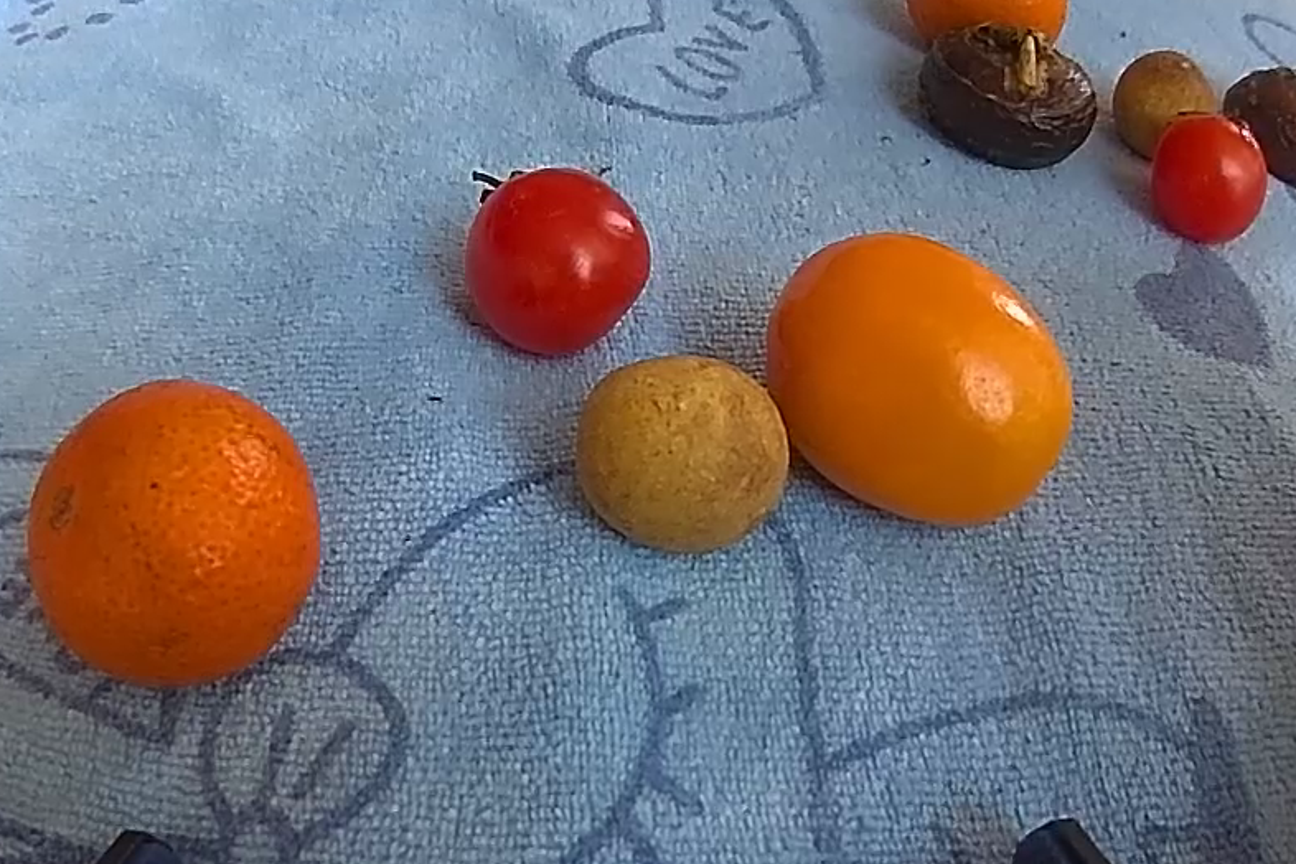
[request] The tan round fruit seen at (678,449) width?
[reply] 26 mm.
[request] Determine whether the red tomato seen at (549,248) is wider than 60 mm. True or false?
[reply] False.
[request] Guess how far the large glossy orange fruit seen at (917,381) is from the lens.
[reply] 122 mm.
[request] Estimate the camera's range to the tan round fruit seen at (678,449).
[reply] 121 mm.
